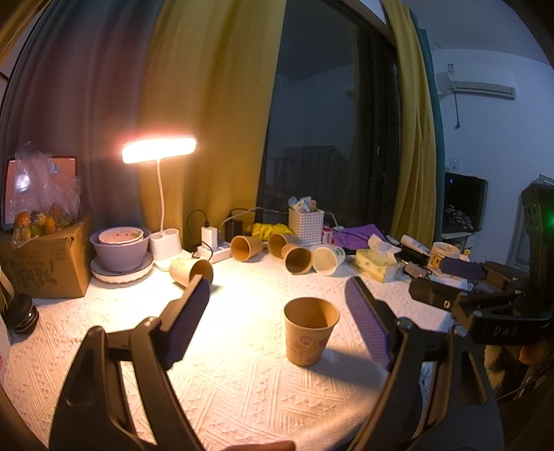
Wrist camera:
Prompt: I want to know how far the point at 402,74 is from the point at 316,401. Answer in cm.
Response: 152.3 cm.

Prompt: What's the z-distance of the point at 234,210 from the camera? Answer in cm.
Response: 63.6 cm.

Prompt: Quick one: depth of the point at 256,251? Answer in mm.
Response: 594 mm.

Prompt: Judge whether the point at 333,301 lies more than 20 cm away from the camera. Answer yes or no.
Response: Yes.

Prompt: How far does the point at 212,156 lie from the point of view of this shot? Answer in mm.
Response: 560 mm.

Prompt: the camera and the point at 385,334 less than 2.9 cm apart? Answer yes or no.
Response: No.

